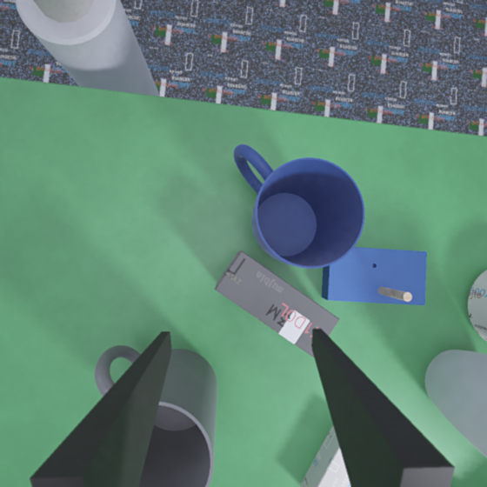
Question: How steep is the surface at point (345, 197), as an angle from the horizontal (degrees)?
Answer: Approximately 88°.

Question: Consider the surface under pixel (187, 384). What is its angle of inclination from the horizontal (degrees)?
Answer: Approximately 90°.

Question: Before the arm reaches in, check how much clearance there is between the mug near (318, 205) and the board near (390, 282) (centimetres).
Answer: Approximately 1.0 centimeters.

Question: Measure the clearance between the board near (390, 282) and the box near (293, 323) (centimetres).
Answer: Approximately 0.9 centimeters.

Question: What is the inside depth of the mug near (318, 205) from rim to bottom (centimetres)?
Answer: Approximately 8.7 centimeters.

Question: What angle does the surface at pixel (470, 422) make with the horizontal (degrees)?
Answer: Approximately 86°.

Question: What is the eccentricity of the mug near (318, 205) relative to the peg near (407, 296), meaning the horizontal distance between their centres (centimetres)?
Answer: Approximately 11.0 centimeters.

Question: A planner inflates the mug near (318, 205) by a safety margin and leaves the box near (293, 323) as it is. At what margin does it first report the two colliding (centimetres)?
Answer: Approximately 1.0 centimeters.

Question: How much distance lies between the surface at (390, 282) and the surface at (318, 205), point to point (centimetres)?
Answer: Approximately 10.0 centimeters.

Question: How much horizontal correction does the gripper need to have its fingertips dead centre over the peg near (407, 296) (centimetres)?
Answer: Approximately 14.1 centimeters.

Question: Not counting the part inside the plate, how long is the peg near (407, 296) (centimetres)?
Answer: Approximately 4.0 centimeters.

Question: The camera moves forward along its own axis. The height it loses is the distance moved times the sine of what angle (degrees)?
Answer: Approximately 86°.

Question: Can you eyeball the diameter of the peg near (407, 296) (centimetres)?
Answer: Approximately 0.7 centimeters.

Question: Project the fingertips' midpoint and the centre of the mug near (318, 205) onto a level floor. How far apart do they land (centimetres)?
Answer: Approximately 8.7 centimeters.

